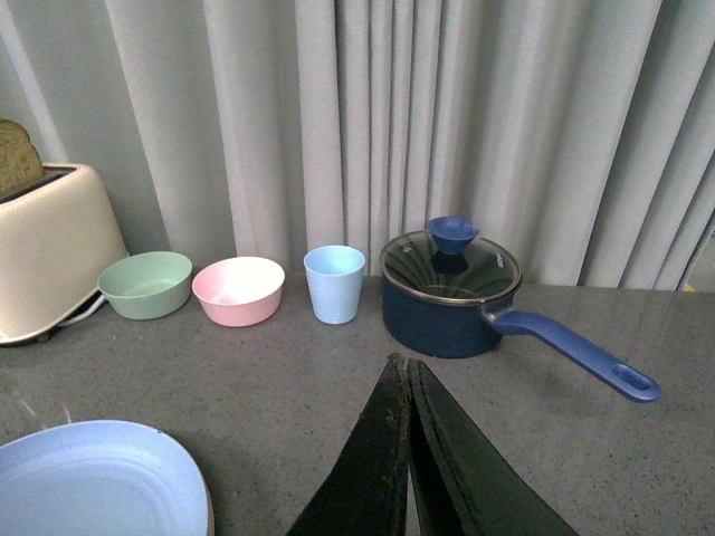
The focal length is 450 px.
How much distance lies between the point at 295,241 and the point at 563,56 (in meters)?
0.43

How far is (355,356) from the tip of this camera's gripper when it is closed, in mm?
425

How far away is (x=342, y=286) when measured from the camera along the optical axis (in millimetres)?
534

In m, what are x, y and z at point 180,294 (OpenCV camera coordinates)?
(-0.234, 0.027, 0.586)

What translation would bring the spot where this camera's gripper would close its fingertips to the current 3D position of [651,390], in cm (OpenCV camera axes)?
(21.6, 6.7, 23.6)

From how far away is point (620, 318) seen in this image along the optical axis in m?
0.59

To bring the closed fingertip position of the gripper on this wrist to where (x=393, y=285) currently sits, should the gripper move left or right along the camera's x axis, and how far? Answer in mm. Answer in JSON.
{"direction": "right", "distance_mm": 33}

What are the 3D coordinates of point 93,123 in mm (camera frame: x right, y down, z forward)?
(-357, -203, 595)

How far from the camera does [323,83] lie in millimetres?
519

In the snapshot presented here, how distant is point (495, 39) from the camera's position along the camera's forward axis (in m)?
0.52

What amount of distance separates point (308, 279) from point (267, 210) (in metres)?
0.14

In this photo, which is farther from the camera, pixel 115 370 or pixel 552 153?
pixel 552 153

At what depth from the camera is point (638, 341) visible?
55.3cm

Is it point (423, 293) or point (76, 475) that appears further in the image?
point (423, 293)

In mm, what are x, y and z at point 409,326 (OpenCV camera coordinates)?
(59, 61, 515)

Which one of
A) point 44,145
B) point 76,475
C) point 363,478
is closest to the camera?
point 363,478

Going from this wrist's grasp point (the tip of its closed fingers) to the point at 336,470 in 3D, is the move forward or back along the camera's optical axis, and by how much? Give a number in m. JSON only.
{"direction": "back", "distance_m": 0.035}

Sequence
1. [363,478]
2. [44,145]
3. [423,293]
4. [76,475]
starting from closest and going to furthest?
[363,478], [76,475], [423,293], [44,145]

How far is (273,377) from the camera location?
1.594 ft

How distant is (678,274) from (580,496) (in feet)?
1.42

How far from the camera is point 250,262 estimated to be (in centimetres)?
63.3

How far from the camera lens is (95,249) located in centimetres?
59.2

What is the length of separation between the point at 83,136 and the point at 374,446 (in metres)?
0.68

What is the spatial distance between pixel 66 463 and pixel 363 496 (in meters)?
0.42

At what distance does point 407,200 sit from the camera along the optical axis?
1.988 feet

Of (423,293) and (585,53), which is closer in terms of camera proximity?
(423,293)

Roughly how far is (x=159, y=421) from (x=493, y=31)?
0.56 meters
